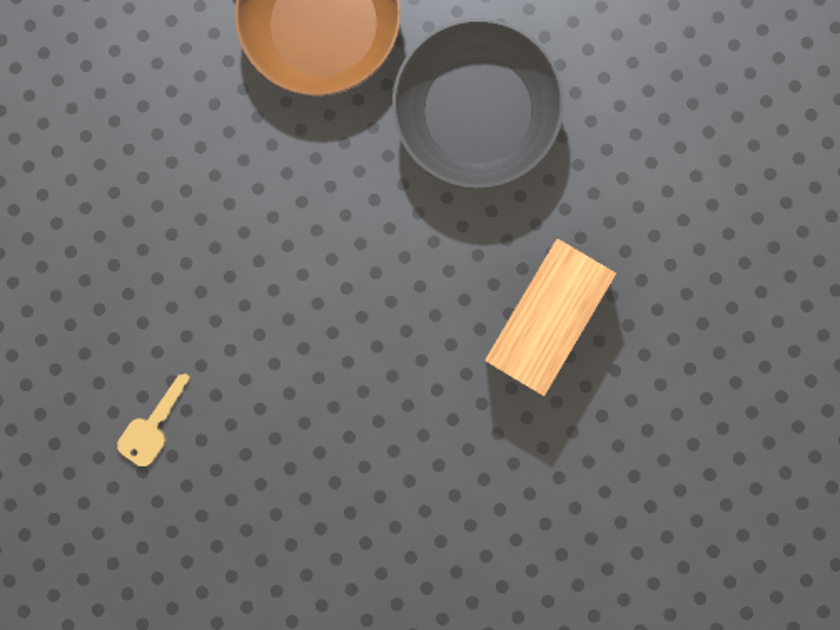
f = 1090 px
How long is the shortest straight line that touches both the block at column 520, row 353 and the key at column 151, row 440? about 6.4 inches
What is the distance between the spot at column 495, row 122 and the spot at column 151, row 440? about 10.1 inches
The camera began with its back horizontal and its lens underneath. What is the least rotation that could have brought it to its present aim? about 4°
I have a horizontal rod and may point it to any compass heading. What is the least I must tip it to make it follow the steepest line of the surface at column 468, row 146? about 0°
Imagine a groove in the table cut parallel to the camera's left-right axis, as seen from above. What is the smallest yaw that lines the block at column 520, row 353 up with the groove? about 59°
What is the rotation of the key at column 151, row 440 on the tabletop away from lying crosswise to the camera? about 56°
